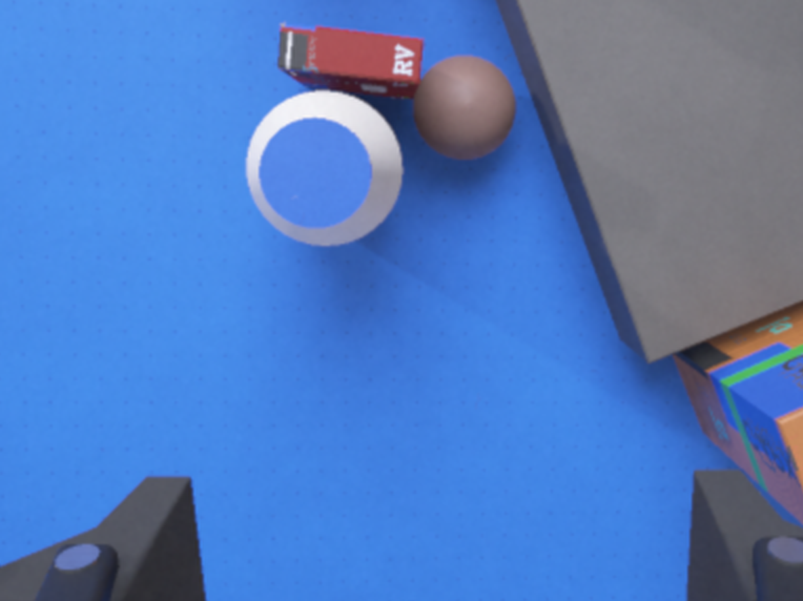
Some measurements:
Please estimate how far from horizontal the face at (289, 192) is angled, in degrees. roughly 0°
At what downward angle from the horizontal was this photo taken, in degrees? roughly 80°
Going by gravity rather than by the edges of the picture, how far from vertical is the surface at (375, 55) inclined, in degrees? roughly 90°
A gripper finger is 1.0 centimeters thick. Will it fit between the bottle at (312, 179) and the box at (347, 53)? no
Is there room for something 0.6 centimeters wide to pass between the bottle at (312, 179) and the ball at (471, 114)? yes
